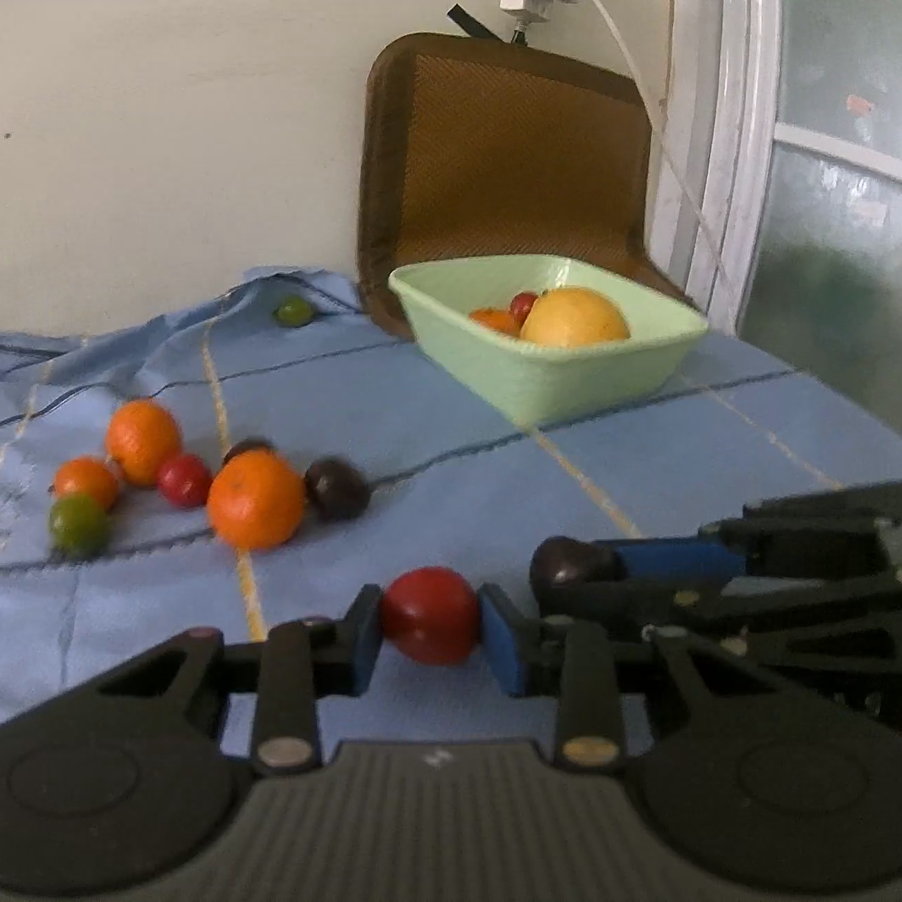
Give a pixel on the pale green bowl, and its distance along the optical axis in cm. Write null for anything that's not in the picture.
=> (564, 372), 25 centimeters
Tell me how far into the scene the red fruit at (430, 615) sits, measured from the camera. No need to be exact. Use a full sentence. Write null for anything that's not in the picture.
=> The z-distance from the camera to the red fruit at (430, 615) is 14 centimeters.
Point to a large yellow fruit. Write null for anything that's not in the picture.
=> (574, 320)
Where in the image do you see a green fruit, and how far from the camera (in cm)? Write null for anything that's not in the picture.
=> (78, 524), 17 centimeters
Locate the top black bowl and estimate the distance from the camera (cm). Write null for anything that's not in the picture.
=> null
